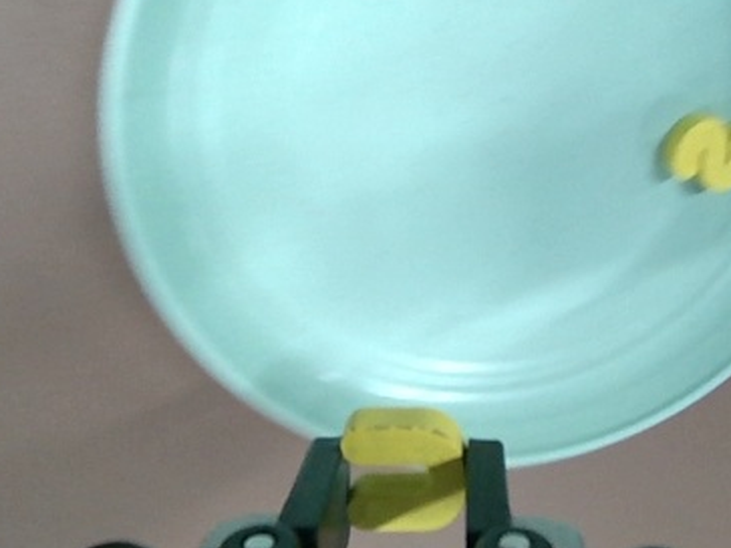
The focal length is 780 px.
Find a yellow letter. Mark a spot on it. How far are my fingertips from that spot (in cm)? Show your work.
Where the fingertips would meet: pixel (410, 486), depth ≈ 16.4 cm
Yellow letter: pixel (403, 456), depth ≈ 14.5 cm
Forward = object depth − fingertip depth = 14.5 − 16.4 = -1.9 cm
Right of the fingertips ≈ 0.0 cm
Down from the fingertips ≈ -1.3 cm
Total distance = √(forward² + right² + down²) = √((-1.9)² + 0.0² + (-1.3)²) = 2.3 cm
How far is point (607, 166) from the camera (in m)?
0.227
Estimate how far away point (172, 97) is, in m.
0.191
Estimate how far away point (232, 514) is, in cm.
26.1
